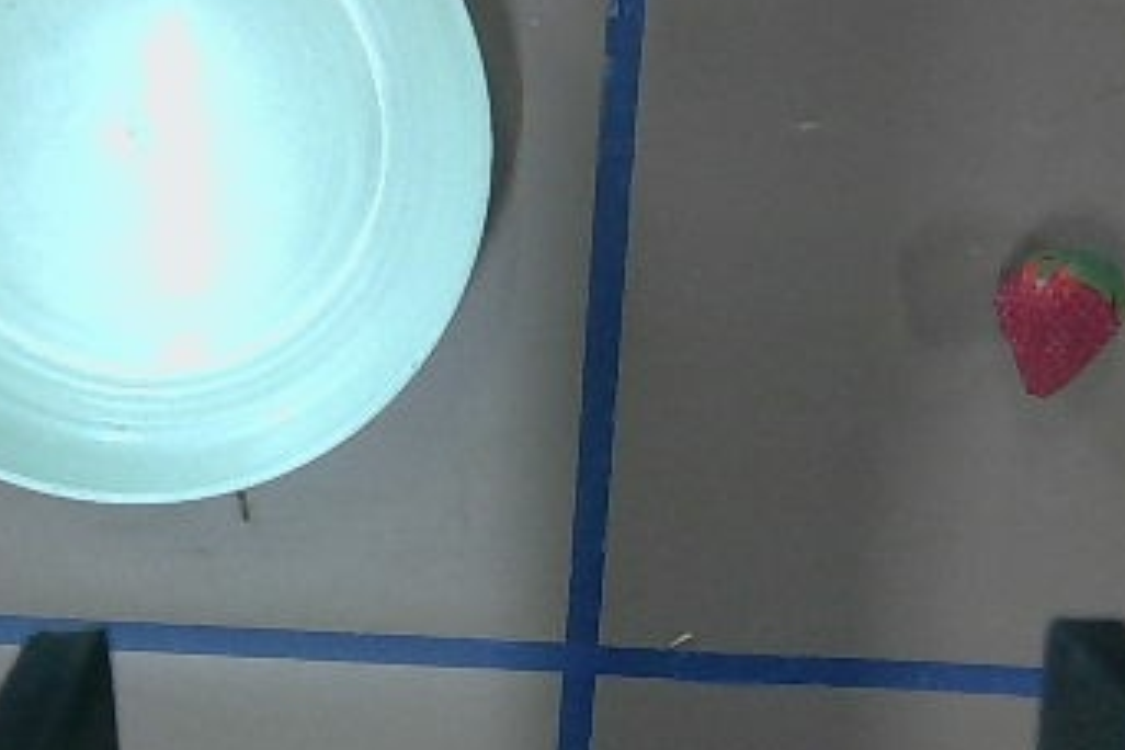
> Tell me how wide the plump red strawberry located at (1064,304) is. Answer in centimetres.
3.1 cm
